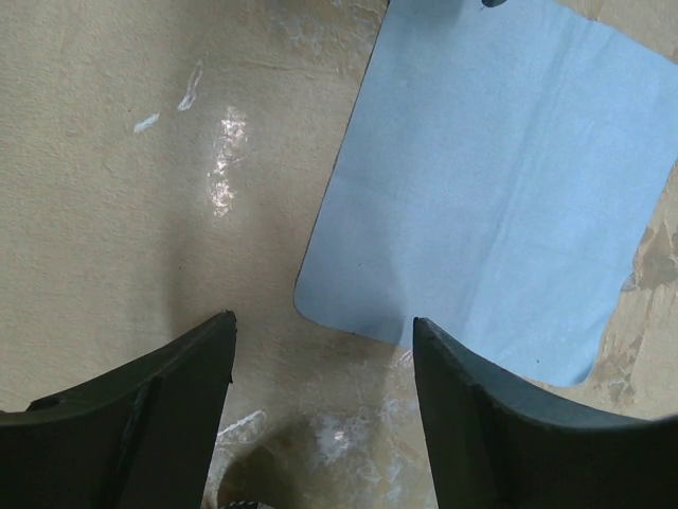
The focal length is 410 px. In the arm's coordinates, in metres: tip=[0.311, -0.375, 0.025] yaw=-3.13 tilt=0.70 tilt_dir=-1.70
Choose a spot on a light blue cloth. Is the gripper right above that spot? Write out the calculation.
Light blue cloth: pixel (510, 151)
Going straight down, the gripper lands at: (320, 317)
Error right in the image ≈ 0.074 m
Error up in the image ≈ 0.064 m
Image right, in the arm's axes = (cos(yaw), sin(yaw)) = (cos(-3.13), sin(-3.13)) = (-1.000, -0.012)
Image up, in the arm's axes = (-sin(yaw), cos(yaw)) = (0.012, -1.000)
Move = error right × image right + error up × image up = 0.074 × (-1.000, -0.012) + 0.064 × (0.012, -1.000) = (-0.073, -0.065) m
New position = tip + move = (0.311, -0.375) + (-0.073, -0.065) = (0.238, -0.440) m
Distance to move = √((-0.073)² + (-0.065)²) = 0.098 m
Lined up (within 0.02 m)? 0.098 ≥ 0.02, so no
